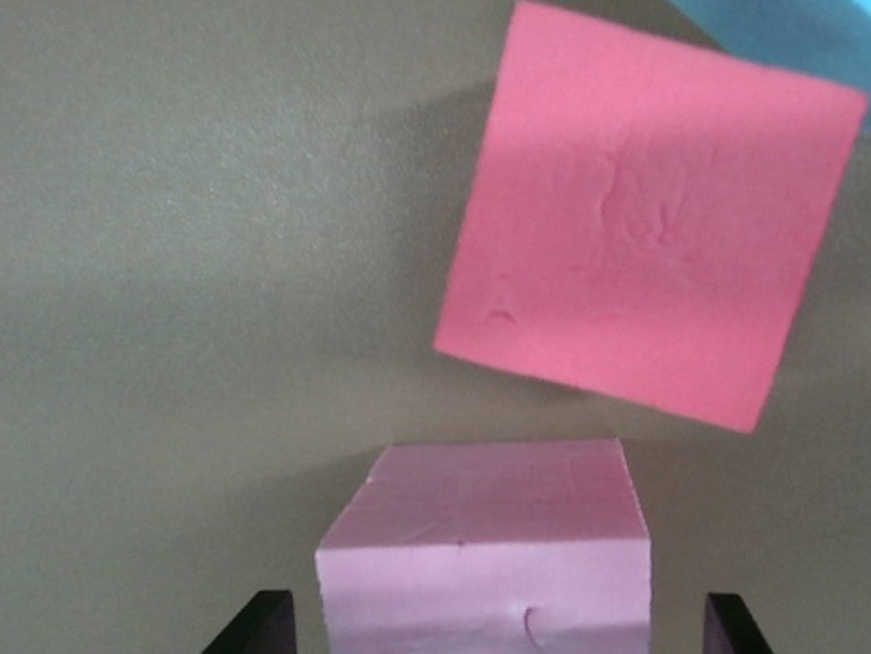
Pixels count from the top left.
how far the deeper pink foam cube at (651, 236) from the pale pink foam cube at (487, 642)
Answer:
3.3 inches
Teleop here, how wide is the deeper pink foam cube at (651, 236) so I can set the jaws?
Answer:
2.3 inches
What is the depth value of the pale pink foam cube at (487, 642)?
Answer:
5.3 inches
